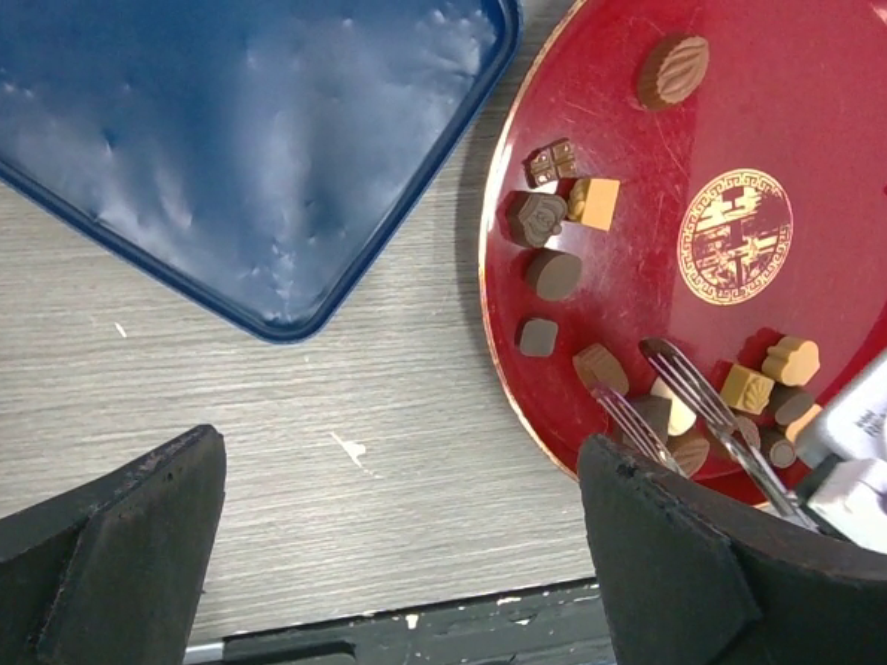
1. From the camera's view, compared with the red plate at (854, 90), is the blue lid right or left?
left
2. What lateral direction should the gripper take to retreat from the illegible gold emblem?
left
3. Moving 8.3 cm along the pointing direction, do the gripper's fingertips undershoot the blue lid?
yes
